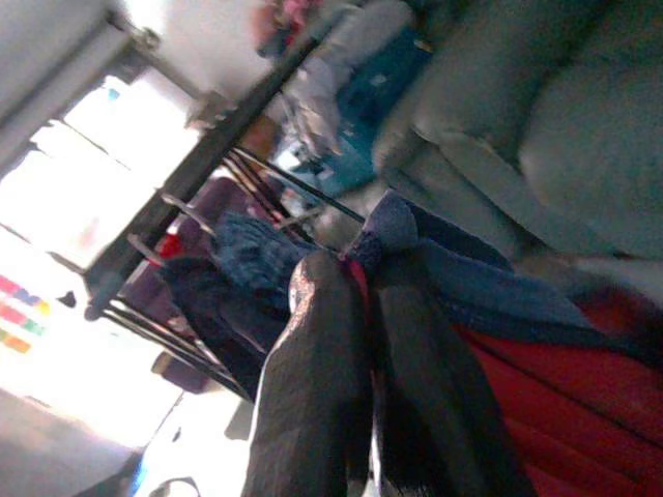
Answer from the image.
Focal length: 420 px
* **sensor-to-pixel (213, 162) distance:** 53.6cm
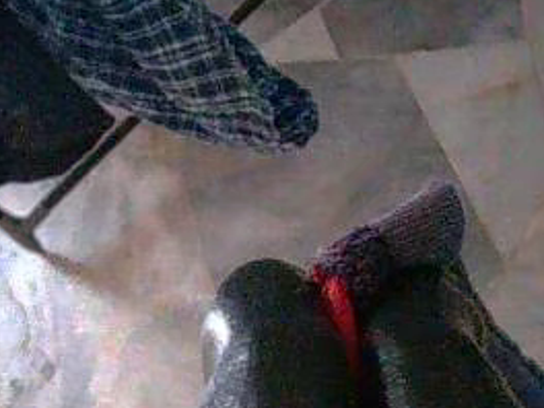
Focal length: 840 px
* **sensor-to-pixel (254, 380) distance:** 6.8cm
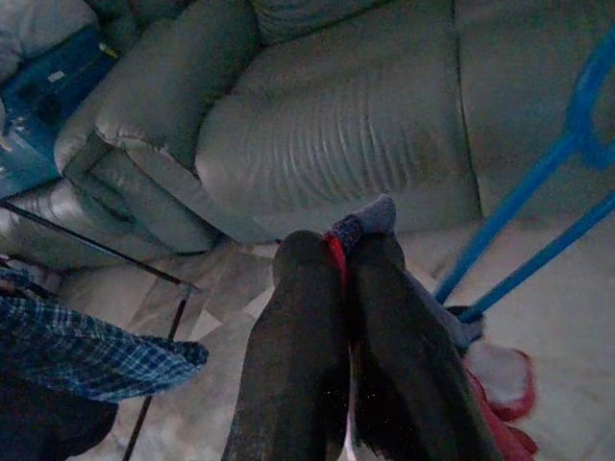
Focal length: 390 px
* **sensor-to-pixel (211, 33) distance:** 89.5cm
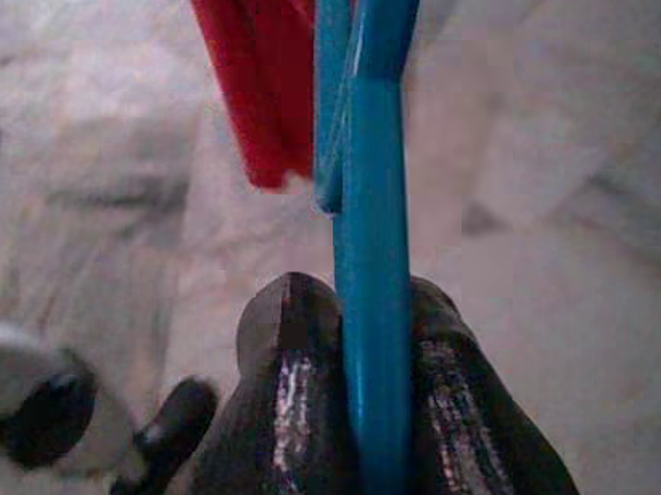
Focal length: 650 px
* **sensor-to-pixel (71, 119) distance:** 98.5cm
